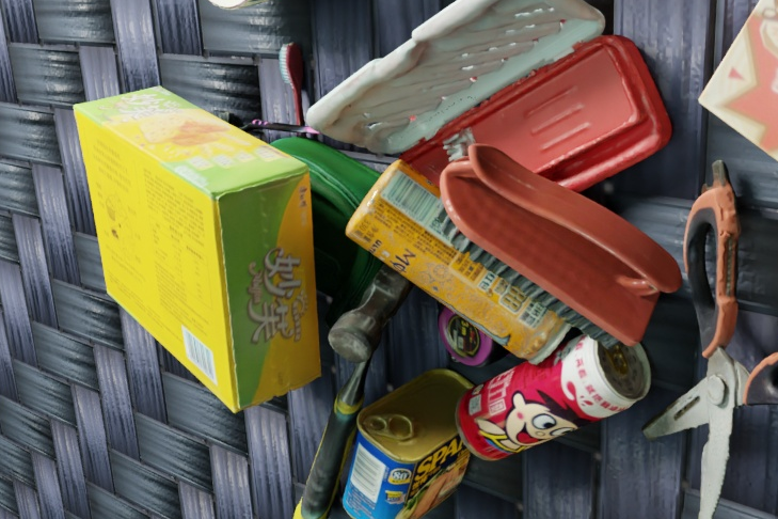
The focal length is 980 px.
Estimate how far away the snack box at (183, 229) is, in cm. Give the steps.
Opposite edges: (173, 93), (231, 410)
Real span across the view ≈ 22.1 cm
Apparent span = √((231 - 173)² + (410 - 93)²) = 322 px
Depth = focal length · real span / apparent span = 980 · 22.1 / 322 = 67.3 cm
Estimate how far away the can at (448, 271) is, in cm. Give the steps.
Opposite edges: (367, 191), (564, 336)
Real span across the view ≈ 15.1 cm
Apparent span = √((564 - 367)² + (336 - 191)²) = 245 px
Depth = focal length · real span / apparent span = 980 · 15.1 / 245 = 60.4 cm
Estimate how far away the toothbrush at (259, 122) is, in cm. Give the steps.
Opposite edges: (213, 113), (318, 131)
Real span across the view ≈ 8.0 cm
Apparent span = √((318 - 213)² + (131 - 113)²) = 107 px
Depth = focal length · real span / apparent span = 980 · 8.0 / 107 = 73.3 cm
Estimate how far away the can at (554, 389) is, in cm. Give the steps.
Opposite edges: (459, 433), (647, 355)
Real span across the view ≈ 13.2 cm
Apparent span = √((647 - 459)² + (433 - 355)²) = 204 px
Depth = focal length · real span / apparent span = 980 · 13.2 / 204 = 63.4 cm
